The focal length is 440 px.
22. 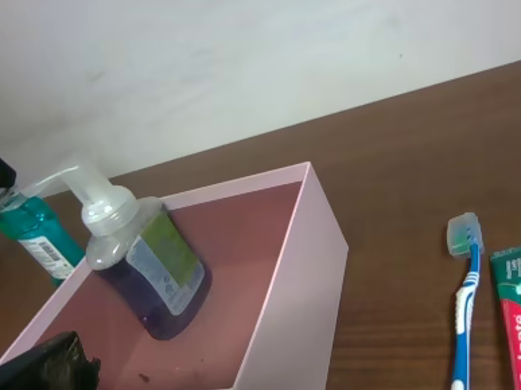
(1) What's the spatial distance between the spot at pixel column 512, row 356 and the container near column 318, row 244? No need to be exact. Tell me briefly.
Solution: Somewhere around 6 inches.
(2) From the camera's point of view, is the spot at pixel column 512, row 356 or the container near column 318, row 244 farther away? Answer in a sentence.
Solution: The container near column 318, row 244 sits farther back.
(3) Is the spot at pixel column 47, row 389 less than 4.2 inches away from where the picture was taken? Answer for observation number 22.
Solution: yes
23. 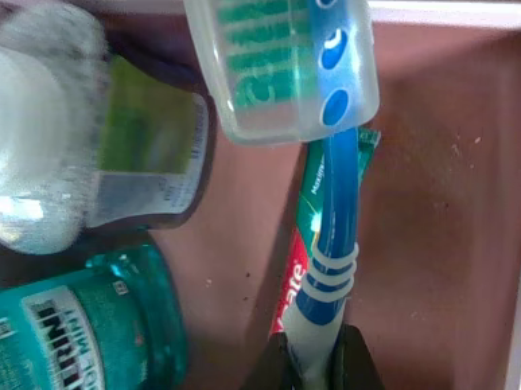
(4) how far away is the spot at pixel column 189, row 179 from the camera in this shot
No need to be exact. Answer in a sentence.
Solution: The depth is 8 inches.
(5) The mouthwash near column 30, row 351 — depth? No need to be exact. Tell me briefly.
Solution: 6 inches or so.
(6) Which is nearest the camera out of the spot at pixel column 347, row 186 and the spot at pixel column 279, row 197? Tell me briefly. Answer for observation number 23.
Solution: The spot at pixel column 347, row 186, I think.
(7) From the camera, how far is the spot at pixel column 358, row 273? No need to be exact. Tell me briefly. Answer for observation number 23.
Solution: Looks like 9 inches.
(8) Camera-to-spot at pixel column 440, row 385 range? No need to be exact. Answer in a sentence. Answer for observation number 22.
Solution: It's roughly 10 inches from the lens.
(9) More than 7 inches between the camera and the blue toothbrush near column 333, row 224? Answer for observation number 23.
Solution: no
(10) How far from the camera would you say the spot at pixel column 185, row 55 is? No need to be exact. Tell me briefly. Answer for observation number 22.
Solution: Roughly 25 inches from the viewpoint.
